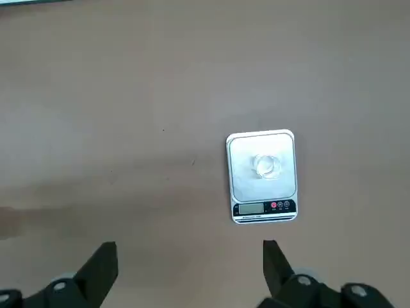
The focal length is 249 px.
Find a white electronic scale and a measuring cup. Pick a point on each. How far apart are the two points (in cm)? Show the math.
White electronic scale: at (238, 168), depth ≈ 53.2 cm
Measuring cup: at (266, 165), depth ≈ 52.7 cm
Difference in the image plane ≈ 6.1 cm
Depth difference = 53.2 − 52.7 = 0.5 cm
Total distance = √(difference in the image plane² + depth difference²) = √(6.1² + 0.5²) = 6.1 cm
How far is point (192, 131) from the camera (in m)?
0.56
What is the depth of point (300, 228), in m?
0.57
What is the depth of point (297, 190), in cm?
56.2
